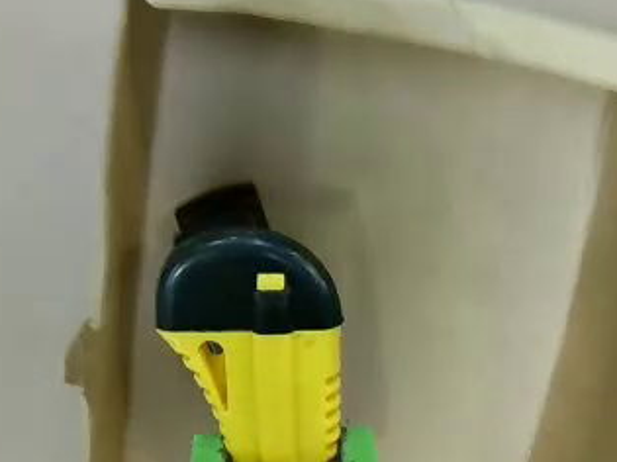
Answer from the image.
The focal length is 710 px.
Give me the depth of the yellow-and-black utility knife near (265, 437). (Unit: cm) Estimated at 13.0 cm.
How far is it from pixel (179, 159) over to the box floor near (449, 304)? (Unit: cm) 12.5 cm
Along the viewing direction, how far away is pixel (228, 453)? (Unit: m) About 0.133 m.
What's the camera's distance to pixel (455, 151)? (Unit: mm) 279 mm from the camera.
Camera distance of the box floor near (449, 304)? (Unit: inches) Estimated at 11.4 in.
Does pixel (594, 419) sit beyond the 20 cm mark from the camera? yes
